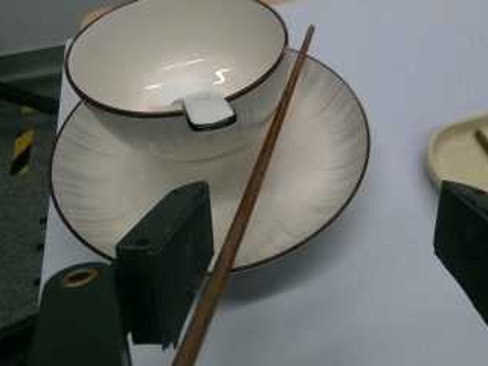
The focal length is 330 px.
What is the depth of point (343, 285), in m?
0.173
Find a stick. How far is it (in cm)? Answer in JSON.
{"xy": [208, 302], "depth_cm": 13.1}
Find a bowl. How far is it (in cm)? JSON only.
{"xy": [179, 64], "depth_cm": 21.8}
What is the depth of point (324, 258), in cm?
18.2
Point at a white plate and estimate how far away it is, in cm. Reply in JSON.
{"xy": [110, 182], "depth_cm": 19.9}
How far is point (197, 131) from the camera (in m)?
0.117
